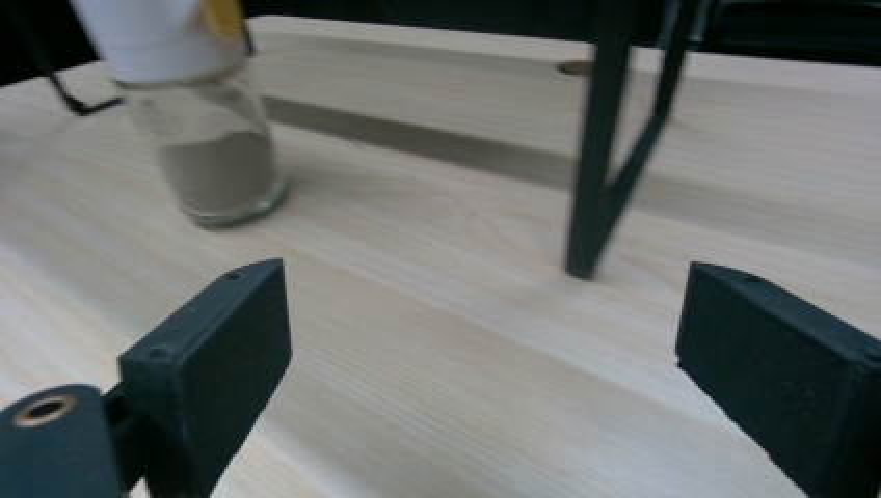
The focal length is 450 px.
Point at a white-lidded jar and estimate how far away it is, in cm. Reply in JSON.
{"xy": [169, 42], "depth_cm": 14.1}
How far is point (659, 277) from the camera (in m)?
0.15
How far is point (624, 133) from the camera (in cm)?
23.2
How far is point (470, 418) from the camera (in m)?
0.11
